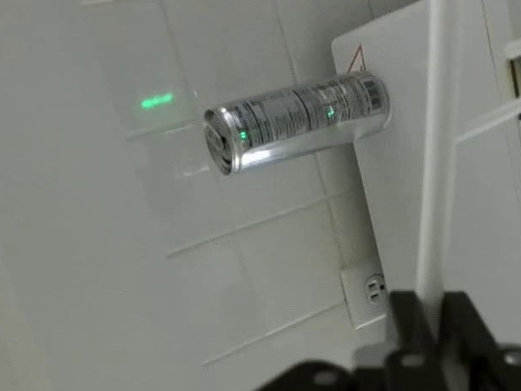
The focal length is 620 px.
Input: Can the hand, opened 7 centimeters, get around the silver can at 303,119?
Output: Yep.
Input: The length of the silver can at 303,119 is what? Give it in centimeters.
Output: 16.2 centimeters end to end.
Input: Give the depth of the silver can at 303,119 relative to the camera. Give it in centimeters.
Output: 51.3 centimeters from the camera.
